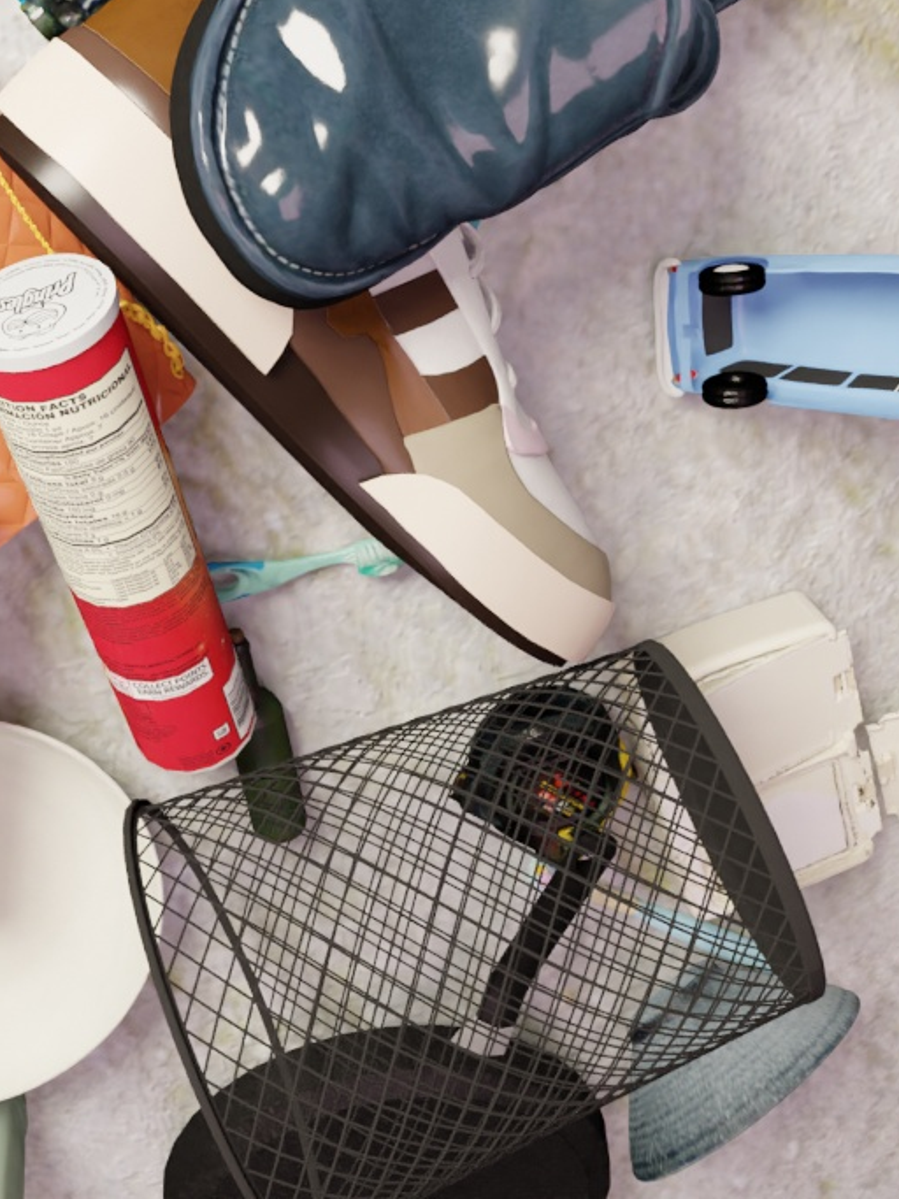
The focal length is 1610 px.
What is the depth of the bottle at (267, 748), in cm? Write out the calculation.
Opposite edges: (236, 627), (281, 843)
Physical size ≈ 9.4 cm
Apparent size = sqrt((281 - 236)^2 + (843 - 627)^2) = 221 px
Distance = focal length * physical size / apparent size = 1610 * 9.4 / 221 = 68.5 cm
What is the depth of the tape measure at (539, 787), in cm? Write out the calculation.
Opposite edges: (554, 686), (554, 866)
Physical size ≈ 7.9 cm
Apparent size = 866 - 686 = 180 px
Distance = focal length * physical size / apparent size = 1610 * 7.9 / 180 = 70.7 cm
